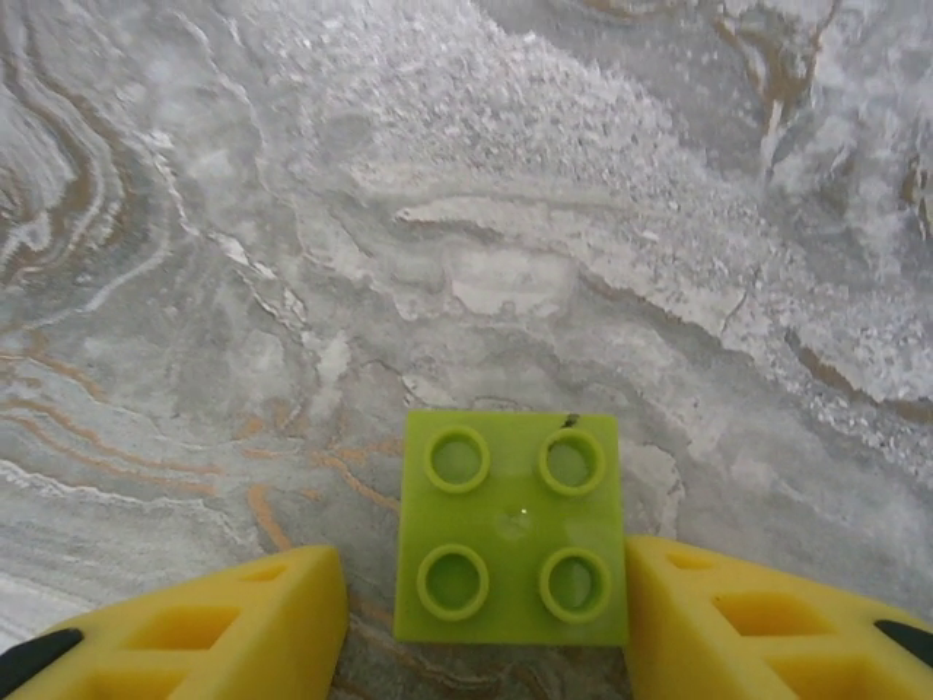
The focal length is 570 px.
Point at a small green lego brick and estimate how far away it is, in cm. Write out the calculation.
Pixel: (513, 538)
Edge pixels: (510, 642), (515, 413)
Size in the image = √((515 - 510)² + (642 - 413)²) = 229 px
Physical size ≈ 3.2 cm
Depth = focal length × physical size / size in the image = 570 × 3.2 / 229 = 8.0 cm
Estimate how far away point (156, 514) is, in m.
0.097
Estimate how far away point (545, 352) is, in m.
0.108
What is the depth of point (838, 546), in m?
0.097
